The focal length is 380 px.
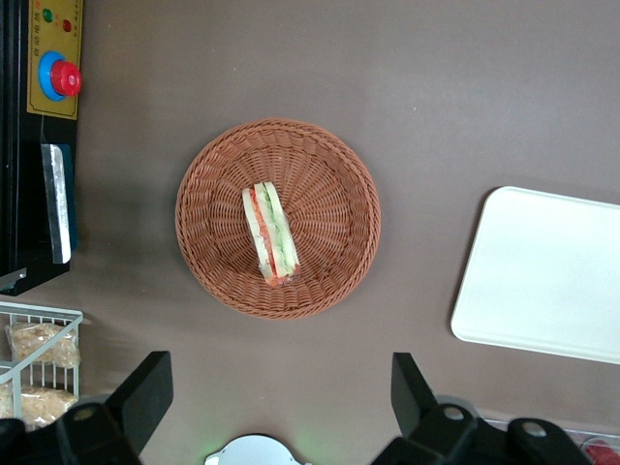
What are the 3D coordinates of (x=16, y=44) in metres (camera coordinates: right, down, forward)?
(-0.318, -0.208, 0.404)

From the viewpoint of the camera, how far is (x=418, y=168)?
1.872ft

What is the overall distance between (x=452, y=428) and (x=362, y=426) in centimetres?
66.1

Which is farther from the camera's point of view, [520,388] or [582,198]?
[520,388]

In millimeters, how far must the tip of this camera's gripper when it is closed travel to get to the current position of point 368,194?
392

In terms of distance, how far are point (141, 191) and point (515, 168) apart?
0.57m

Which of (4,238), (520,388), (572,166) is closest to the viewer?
(4,238)

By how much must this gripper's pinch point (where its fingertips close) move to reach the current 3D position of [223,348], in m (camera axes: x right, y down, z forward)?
(-0.142, 0.138, 0.481)

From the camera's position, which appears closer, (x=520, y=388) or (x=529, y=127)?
(x=529, y=127)

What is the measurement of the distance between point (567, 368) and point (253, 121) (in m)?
0.67

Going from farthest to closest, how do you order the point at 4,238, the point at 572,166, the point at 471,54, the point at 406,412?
the point at 572,166 > the point at 471,54 > the point at 4,238 > the point at 406,412

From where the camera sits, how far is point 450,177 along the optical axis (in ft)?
1.88

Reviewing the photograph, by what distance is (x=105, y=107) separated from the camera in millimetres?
547

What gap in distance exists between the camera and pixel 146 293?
24.38 inches

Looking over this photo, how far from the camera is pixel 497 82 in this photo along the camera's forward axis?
0.54m

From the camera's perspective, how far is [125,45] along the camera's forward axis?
52.7cm

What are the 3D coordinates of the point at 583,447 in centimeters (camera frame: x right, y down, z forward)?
(49.2, 38.1, 68.1)

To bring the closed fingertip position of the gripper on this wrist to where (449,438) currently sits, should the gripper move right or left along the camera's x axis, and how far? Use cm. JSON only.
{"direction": "right", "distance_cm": 4.6}

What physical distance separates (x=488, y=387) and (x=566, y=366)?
5.43 inches

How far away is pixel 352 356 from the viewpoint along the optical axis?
2.130ft

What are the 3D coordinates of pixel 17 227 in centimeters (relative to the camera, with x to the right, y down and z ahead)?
(-35.3, -1.3, 44.7)

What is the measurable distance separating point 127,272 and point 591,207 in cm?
74.7

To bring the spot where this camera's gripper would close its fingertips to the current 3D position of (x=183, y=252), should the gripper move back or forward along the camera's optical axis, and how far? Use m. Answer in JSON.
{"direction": "forward", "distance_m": 0.384}

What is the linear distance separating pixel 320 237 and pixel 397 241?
0.409ft

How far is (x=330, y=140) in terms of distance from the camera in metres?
0.51

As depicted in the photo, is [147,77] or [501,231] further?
[501,231]

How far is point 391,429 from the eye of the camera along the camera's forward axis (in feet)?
2.25
